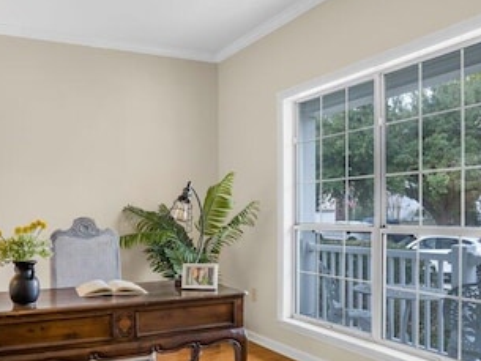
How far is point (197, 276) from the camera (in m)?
2.582
